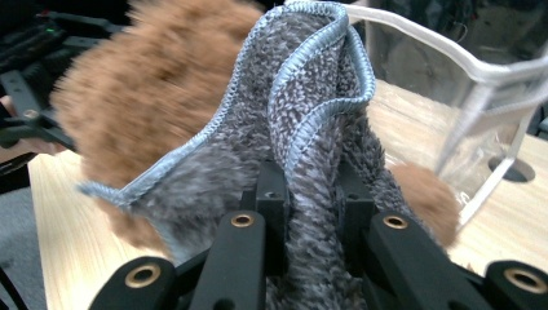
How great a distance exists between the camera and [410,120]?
44.4 centimetres

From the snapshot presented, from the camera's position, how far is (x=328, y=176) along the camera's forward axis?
0.277ft

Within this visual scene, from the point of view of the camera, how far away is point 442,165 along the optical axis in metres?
0.210

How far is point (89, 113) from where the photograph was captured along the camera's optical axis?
13.6cm

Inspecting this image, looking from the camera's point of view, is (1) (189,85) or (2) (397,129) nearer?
(1) (189,85)

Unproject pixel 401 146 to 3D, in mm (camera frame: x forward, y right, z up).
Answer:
(405, 184, 12)

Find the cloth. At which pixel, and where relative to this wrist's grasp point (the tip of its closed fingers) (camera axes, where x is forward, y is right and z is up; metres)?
(310, 116), offset (-0.027, 0.002, 0.018)

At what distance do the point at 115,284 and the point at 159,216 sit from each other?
2.07 inches

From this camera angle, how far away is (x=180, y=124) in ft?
0.431

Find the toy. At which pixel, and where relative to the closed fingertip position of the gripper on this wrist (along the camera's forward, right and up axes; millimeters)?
(147, 78), offset (25, -70, 44)

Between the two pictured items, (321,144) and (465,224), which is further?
(465,224)

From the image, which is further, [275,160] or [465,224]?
[465,224]

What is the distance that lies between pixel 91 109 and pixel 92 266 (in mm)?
269

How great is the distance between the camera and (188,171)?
0.105 metres

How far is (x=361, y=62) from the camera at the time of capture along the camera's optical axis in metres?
0.097

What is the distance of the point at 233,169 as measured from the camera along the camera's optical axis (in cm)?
10.3

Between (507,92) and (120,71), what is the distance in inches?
8.84

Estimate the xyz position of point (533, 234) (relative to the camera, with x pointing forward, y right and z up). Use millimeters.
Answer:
(290, 269, -83)

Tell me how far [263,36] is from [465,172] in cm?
36.0
